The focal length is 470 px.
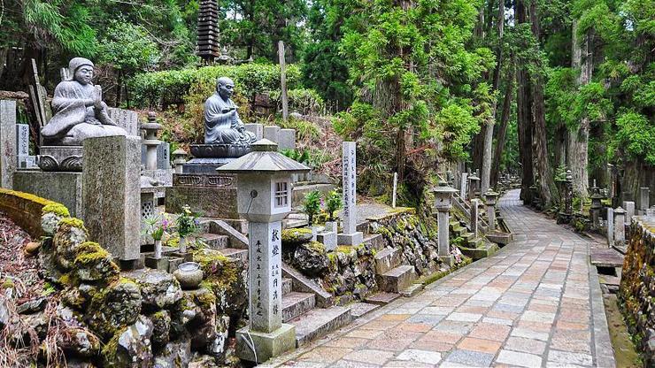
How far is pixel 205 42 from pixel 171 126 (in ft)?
26.0

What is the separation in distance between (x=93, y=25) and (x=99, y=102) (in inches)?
515

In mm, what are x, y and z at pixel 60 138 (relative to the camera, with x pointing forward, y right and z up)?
(6156, -3509, 599)

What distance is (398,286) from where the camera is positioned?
26.6 ft

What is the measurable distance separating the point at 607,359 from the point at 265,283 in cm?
356

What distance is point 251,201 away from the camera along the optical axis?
4793mm

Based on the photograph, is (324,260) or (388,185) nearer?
(324,260)

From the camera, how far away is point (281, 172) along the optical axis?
4.74 metres

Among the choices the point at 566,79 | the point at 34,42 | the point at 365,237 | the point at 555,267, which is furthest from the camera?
the point at 566,79

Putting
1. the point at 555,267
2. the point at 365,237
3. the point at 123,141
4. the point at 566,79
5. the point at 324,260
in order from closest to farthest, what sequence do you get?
the point at 123,141
the point at 324,260
the point at 365,237
the point at 555,267
the point at 566,79

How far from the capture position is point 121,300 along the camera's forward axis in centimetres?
393

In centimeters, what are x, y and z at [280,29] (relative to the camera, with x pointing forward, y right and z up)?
(2689, -272, 887)

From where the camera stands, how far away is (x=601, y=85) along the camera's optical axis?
54.3 ft

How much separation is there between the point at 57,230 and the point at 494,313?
18.2 feet

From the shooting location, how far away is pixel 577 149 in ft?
77.9

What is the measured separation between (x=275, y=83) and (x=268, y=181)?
13913mm

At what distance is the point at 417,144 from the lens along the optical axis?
12617 mm

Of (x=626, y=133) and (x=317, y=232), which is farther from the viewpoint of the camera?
(x=626, y=133)

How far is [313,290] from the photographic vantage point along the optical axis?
21.0 feet

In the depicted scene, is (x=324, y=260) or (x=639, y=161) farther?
(x=639, y=161)

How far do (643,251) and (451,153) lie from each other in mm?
6128

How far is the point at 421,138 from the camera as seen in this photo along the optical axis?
12.1m

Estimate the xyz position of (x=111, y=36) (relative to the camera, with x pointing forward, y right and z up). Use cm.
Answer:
(1753, -807, 552)
